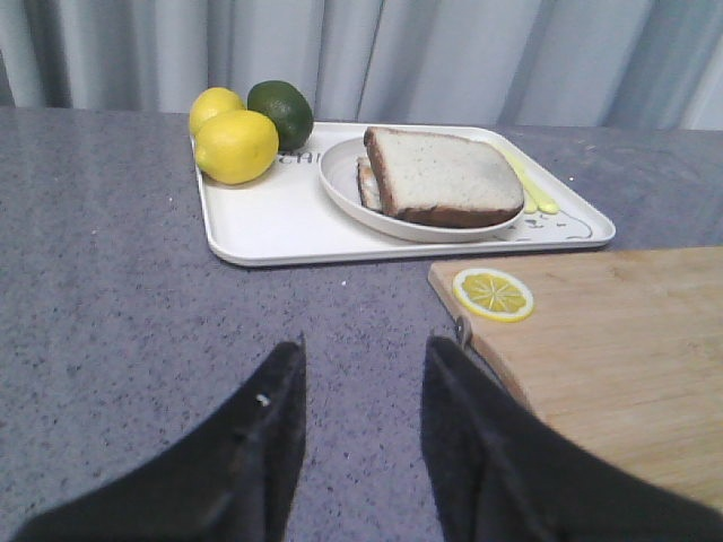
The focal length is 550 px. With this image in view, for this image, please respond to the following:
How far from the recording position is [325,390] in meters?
0.33

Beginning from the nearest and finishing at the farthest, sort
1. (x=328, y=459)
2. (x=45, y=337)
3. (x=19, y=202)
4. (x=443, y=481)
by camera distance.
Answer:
(x=443, y=481)
(x=328, y=459)
(x=45, y=337)
(x=19, y=202)

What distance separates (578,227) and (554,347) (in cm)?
21.8

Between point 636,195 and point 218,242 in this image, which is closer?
point 218,242

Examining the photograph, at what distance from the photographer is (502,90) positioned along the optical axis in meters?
0.80

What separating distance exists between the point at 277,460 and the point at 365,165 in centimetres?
46.3

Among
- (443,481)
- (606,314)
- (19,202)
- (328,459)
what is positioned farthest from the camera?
(19,202)

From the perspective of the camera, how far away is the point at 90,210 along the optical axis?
17.59 inches

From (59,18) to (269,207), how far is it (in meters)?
0.32

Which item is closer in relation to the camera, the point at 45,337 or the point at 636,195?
the point at 45,337

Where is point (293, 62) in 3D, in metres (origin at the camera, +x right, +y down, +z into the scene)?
(-0.083, -0.219, 0.663)

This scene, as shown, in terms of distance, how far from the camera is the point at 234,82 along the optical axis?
69.2 centimetres

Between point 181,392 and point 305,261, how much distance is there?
145mm

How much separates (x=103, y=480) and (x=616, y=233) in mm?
489

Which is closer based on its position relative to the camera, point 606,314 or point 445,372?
point 445,372

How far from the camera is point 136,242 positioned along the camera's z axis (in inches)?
16.49

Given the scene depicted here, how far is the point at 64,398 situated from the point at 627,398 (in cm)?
31.9

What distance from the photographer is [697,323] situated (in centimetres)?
41.5

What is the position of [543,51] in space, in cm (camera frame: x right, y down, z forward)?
(25.4, -27.2, 78.0)

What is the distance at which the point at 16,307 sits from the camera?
345mm

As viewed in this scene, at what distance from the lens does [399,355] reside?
1.177 feet

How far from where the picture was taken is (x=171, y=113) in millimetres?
633

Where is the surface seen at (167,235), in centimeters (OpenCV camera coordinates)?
(-15.2, -0.8, 43.3)
